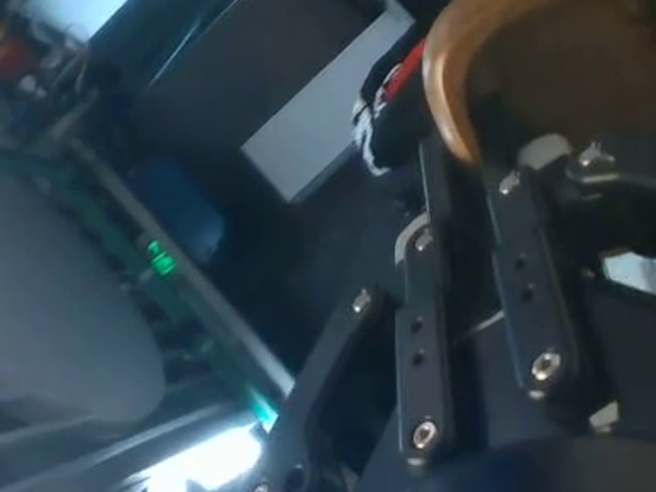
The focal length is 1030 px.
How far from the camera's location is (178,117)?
4567mm

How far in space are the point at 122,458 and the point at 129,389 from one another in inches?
15.77

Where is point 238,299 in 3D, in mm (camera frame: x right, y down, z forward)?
(-414, 246, 4746)

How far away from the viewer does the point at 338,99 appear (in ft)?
14.468

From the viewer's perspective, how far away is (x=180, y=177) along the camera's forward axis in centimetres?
460.9

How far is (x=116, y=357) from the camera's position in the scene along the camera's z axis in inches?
157.60

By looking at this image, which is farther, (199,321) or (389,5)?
(199,321)

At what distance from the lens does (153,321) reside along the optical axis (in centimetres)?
463.4

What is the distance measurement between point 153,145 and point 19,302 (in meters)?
1.141

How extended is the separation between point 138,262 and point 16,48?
1.031m

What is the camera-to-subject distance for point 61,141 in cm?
460.0

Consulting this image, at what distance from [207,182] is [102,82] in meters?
0.612

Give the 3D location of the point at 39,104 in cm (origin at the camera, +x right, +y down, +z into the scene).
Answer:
(-124.3, -60.9, 455.2)

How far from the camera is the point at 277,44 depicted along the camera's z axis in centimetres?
441.1

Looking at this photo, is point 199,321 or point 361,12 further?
point 199,321

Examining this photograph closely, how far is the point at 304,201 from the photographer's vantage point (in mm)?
4573

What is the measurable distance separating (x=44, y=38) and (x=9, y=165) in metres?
0.562

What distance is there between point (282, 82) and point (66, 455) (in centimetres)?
185.9

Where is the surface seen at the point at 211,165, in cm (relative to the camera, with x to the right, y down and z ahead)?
(-51.7, -35.6, 460.3)

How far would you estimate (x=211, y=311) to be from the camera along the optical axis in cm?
468.9
